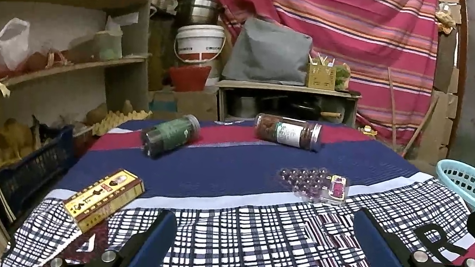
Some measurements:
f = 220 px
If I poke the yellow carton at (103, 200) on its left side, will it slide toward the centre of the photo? Yes
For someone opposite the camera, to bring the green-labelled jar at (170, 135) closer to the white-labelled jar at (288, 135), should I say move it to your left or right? Left
